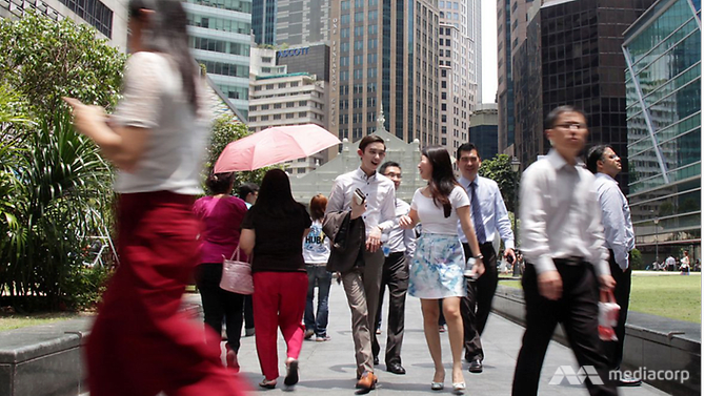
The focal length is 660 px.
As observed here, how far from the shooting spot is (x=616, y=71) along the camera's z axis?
73312mm

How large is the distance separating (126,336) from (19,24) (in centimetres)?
1855

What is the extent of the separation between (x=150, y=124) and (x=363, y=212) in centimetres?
324

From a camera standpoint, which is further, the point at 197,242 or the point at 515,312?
the point at 515,312

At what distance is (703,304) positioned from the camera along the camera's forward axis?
11.9 feet

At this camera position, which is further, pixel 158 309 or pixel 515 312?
pixel 515 312

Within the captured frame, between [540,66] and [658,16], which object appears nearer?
[658,16]

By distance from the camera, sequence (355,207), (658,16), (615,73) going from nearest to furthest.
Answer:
1. (355,207)
2. (658,16)
3. (615,73)

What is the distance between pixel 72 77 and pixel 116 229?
17007mm

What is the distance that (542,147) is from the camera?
76.5 m

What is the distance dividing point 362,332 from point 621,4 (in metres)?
78.6

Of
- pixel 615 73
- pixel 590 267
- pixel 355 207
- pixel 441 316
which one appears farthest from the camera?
pixel 615 73

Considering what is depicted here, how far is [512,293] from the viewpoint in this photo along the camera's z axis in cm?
1145

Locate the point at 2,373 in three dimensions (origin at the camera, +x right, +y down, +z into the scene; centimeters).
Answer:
(-206, 103, 390)

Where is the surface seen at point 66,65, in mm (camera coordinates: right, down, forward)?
(-7770, -3606, 18031)

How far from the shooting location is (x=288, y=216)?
5.41m

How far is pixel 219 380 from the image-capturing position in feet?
7.25

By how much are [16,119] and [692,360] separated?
7817 mm

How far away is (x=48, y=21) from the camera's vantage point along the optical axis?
18.4 m

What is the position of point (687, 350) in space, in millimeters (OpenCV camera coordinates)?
(2381, 1084, 4711)

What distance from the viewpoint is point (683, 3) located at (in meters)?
56.9

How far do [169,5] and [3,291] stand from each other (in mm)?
7041

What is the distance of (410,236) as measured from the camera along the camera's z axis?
8.52 metres
